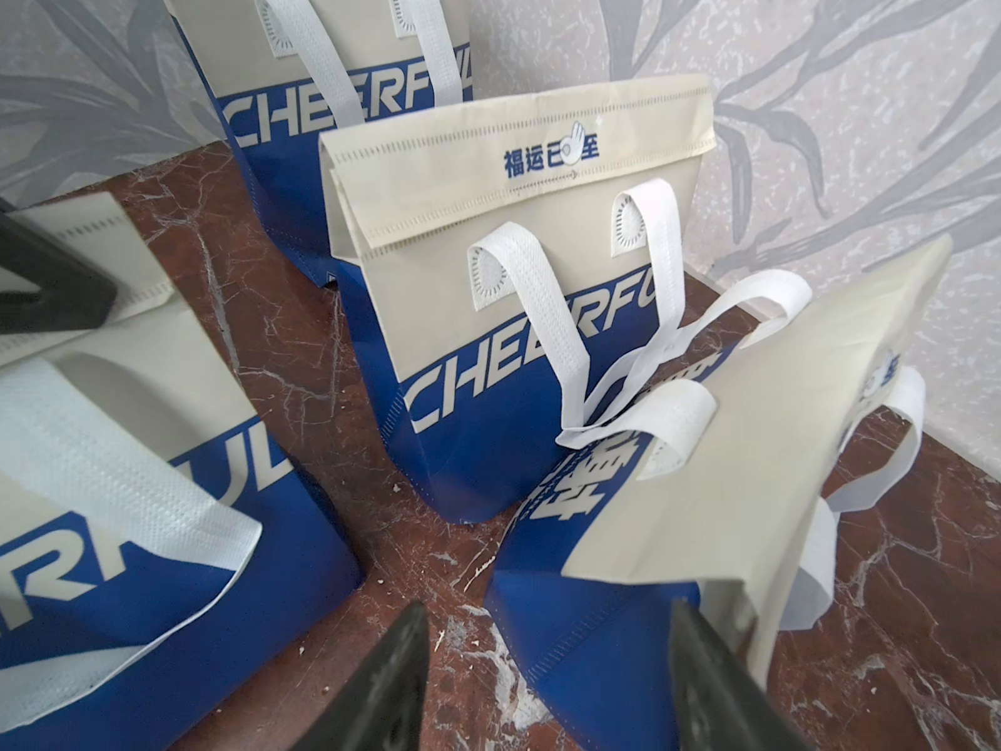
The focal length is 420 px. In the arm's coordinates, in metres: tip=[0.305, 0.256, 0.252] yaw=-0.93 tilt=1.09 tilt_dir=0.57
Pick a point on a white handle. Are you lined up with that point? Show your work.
White handle: pixel (57, 470)
Spot straight below the gripper: (499, 675)
Error right in the picture ≈ -0.145 m
Error up in the picture ≈ 0.037 m
Picture right, in the arm's axes = (cos(yaw), sin(yaw)) = (cos(-0.93), sin(-0.93)) = (0.598, -0.802)
Picture up, in the arm's axes = (-sin(yaw), cos(yaw)) = (0.802, 0.598)
Move = error right × picture right + error up × picture up = -0.145 × (0.598, -0.802) + 0.037 × (0.802, 0.598) = (-0.057, 0.138) m
Goal = tip + move = (0.305, 0.256) + (-0.057, 0.138) = (0.248, 0.394) m
Distance to move = √((-0.057)² + 0.138²) = 0.149 m
Lined up (within 0.02 m)? 0.149 ≥ 0.02, so no
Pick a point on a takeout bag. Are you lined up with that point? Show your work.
Takeout bag: pixel (533, 160)
Spot straight below the gripper: (499, 675)
Error right in the picture ≈ -0.009 m, after correcting for the viewing angle (in raw pixels, the point is right of the landing spot)
Error up in the picture ≈ 0.155 m
Picture right, in the arm's axes = (cos(yaw), sin(yaw)) = (cos(-0.93), sin(-0.93)) = (0.598, -0.802)
Picture up, in the arm's axes = (-sin(yaw), cos(yaw)) = (0.802, 0.598)
Move = error right × picture right + error up × picture up = -0.009 × (0.598, -0.802) + 0.155 × (0.802, 0.598) = (0.119, 0.100) m
Goal = tip + move = (0.305, 0.256) + (0.119, 0.100) = (0.424, 0.356) m
Distance to move = √(0.119² + 0.100²) = 0.155 m
Lined up (within 0.02 m)? 0.155 ≥ 0.02, so no
